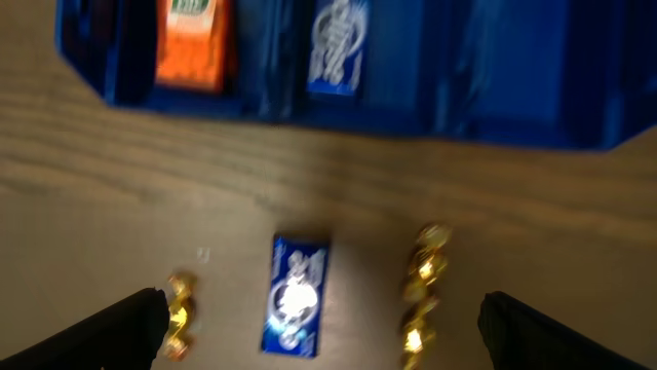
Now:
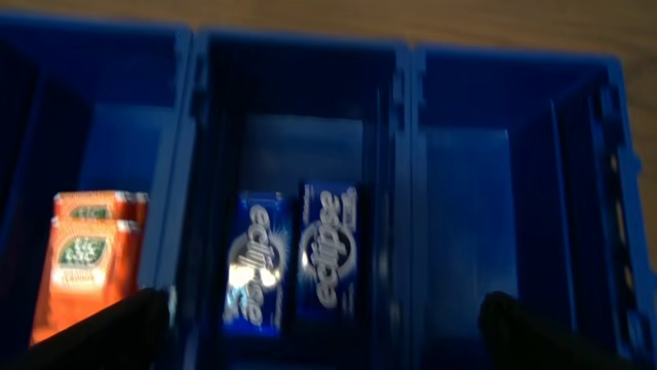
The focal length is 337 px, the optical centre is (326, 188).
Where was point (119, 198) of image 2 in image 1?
out of view
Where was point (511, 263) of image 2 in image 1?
[557, 48]
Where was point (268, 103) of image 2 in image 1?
out of view
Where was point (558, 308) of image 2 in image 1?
[601, 64]
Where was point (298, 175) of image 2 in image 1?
out of view
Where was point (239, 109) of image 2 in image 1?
out of view
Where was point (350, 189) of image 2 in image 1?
out of view
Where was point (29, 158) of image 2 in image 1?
out of view
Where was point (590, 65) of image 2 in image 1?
out of view
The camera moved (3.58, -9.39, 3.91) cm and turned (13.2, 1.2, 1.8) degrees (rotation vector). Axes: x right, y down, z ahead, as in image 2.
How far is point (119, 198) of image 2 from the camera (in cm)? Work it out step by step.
Same point in image 1: out of view, so can't triangulate
Estimated depth ≈ 17.7 cm
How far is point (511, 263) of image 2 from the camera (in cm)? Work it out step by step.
Same point in image 1: (557, 48)
Lens distortion: small
Without the rotation = (557, 48) rotated by (-13.2, -1.2, -1.8) degrees = (529, 127)
Parallax in y = 127 - 263 = -136 px
Pixels from centre = 127 - 188 = -61 px
Depth = (focal length × move down - pixels from centre × move ahead) / parallax = (337 × (-9.39) - (-61) × 3.91) / (-136) = (-3164.43 - (-238.51)) / (-136) = -2925.92 / (-136) = 21.5 cm
